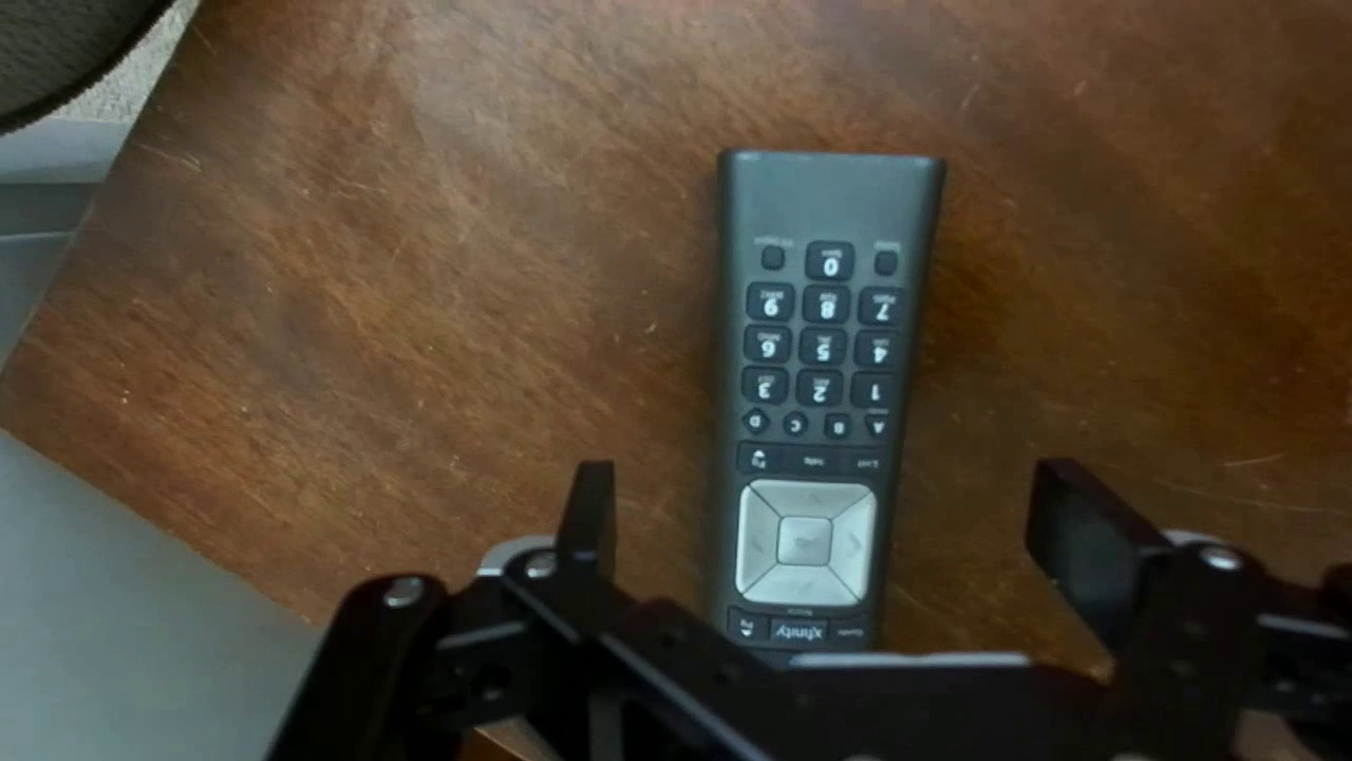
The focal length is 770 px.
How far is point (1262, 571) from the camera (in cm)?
11.4
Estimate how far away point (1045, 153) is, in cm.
19.3
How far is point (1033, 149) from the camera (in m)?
0.193
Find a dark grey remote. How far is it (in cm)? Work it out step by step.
Position in the image: (828, 212)
Edges: (720, 403), (904, 410)
Size in the image = √((904 - 720)² + (410 - 403)²) = 184 px
True size ≈ 4.5 cm
Distance from the camera = focal length × true size / size in the image = 770 × 4.5 / 184 = 18.8 cm
